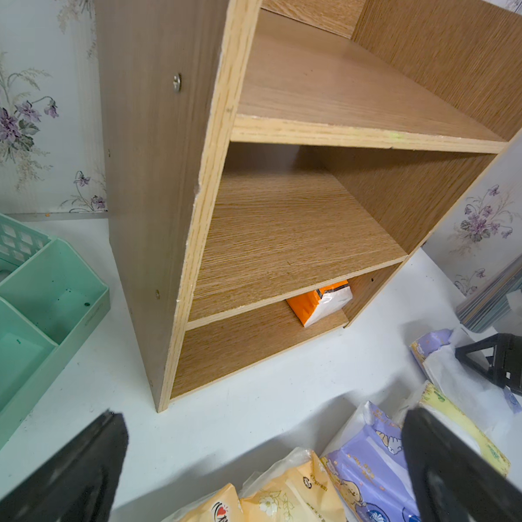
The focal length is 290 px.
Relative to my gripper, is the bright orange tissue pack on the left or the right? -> right
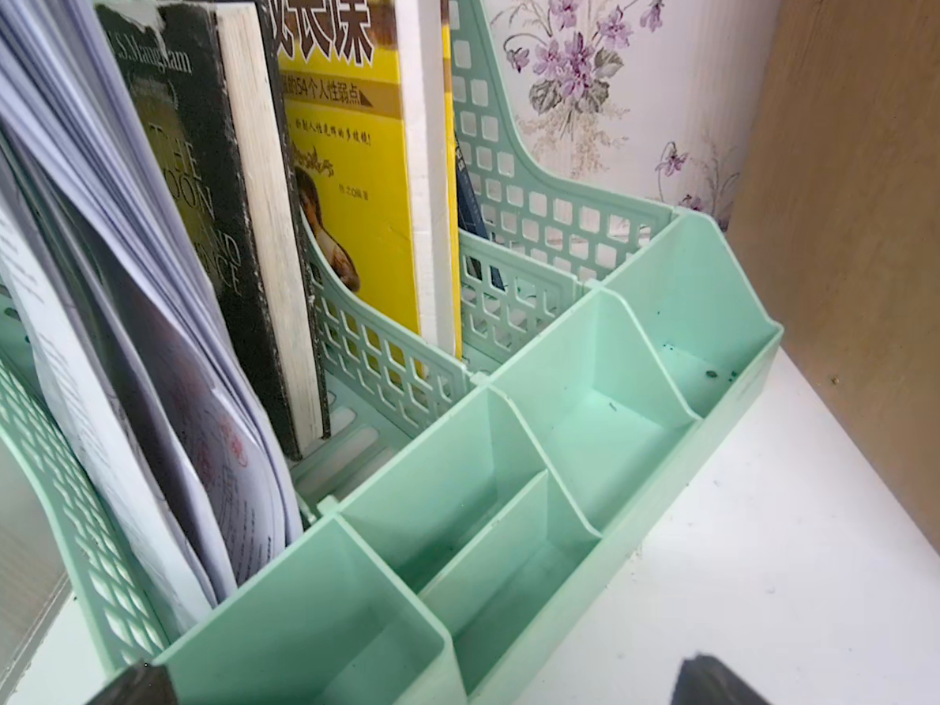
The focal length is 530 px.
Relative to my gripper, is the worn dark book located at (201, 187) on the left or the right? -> left
